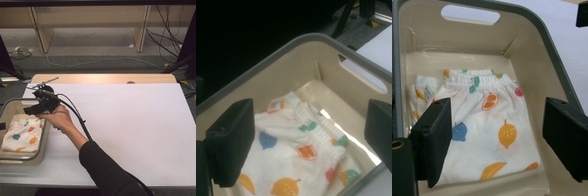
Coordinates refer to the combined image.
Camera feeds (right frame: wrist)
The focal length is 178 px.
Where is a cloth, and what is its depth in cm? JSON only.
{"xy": [482, 131], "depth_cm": 23.2}
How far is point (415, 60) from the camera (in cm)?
25.1
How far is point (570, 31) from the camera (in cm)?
44.2
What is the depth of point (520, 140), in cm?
24.8
